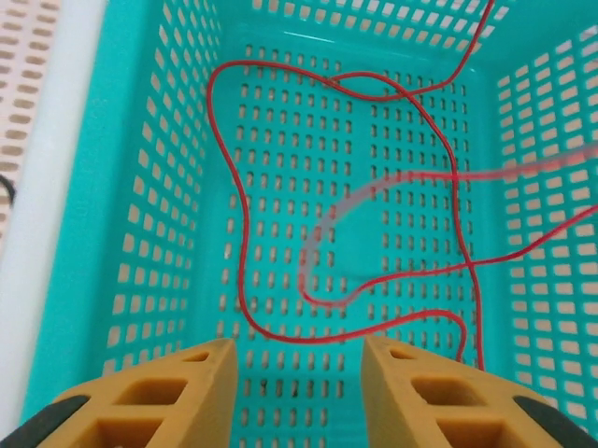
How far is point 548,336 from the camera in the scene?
21.2cm

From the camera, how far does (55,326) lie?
103 mm

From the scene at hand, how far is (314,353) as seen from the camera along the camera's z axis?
0.22m

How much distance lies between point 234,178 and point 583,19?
0.754ft

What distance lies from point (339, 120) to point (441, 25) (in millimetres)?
95

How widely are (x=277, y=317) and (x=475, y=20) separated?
23.3 centimetres

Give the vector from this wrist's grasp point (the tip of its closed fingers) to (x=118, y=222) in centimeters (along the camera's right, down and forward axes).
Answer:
(-5.8, -3.4, 2.5)

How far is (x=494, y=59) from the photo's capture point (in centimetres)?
26.2

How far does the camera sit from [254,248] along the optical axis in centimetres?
22.2

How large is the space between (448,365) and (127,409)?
0.06 meters

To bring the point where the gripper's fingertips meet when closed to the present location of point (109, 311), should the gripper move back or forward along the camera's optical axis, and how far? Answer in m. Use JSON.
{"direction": "forward", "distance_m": 0.023}

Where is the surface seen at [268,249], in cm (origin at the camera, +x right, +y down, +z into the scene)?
(-1.7, 1.7, 22.3)

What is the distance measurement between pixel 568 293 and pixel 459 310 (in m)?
0.06

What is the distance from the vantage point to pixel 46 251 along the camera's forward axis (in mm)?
106

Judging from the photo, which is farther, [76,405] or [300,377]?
[300,377]

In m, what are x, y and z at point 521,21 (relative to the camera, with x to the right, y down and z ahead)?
(0.147, -0.130, 0.238)

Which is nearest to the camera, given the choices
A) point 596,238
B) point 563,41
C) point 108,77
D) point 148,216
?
point 108,77

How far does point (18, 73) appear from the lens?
21.1cm

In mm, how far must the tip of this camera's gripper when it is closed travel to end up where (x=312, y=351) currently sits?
130

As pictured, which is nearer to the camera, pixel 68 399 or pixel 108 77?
pixel 68 399

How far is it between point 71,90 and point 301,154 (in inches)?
5.66

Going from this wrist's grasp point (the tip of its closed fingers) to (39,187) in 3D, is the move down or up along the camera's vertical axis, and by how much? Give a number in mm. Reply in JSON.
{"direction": "up", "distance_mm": 44}

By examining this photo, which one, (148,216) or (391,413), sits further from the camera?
(148,216)

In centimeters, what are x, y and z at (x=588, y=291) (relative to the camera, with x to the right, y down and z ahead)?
(15.8, 3.8, 19.8)

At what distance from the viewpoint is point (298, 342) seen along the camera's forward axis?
0.705 feet

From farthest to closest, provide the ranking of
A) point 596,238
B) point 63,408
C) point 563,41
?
point 563,41 > point 596,238 > point 63,408

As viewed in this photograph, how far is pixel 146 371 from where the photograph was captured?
74 millimetres
